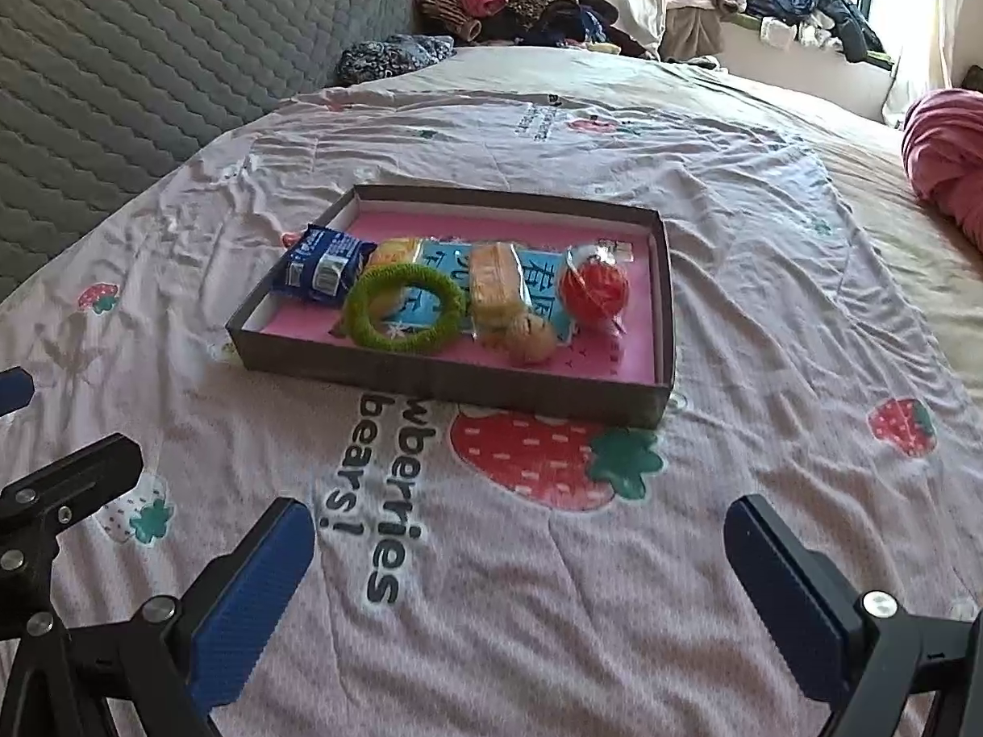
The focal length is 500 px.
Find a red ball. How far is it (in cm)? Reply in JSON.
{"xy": [596, 287], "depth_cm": 31.4}
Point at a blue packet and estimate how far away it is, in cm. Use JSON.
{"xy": [326, 262], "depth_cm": 36.2}
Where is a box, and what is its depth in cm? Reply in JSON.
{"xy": [609, 393], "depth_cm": 28.0}
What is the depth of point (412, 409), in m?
0.30
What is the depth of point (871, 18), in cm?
192.0
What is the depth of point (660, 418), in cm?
29.1
